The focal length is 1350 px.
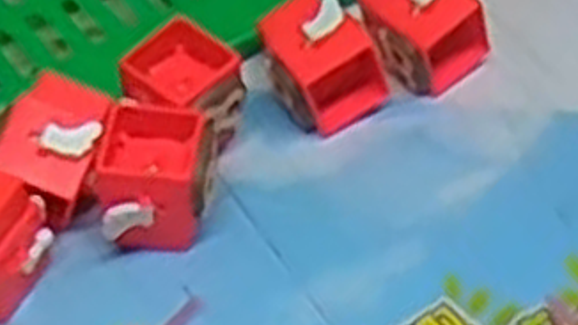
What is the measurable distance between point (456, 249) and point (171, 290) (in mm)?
102

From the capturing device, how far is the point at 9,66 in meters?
0.534

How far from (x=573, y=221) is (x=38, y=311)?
195 mm

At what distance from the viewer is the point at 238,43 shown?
20.84 inches

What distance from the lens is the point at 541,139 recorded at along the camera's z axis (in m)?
0.519

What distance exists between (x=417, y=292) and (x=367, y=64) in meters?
0.094

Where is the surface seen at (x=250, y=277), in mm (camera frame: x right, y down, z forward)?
(-13, 41, 480)

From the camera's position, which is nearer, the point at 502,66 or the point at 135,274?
the point at 135,274

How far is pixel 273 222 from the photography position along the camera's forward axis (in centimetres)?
49.7

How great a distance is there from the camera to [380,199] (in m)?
0.499

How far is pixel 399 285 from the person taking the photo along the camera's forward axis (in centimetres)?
47.3

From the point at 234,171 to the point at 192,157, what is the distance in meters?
0.041

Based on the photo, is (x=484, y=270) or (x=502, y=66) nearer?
(x=484, y=270)

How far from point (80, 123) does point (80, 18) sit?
0.274ft

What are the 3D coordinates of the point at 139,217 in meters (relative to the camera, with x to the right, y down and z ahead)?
(-0.051, 0.019, 0.466)

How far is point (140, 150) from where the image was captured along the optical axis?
0.477 metres

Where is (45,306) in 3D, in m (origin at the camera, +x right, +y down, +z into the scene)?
(-0.084, 0.050, 0.477)

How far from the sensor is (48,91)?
0.484 m

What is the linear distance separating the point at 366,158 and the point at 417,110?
3.2 cm

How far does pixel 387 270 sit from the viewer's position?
1.565 ft
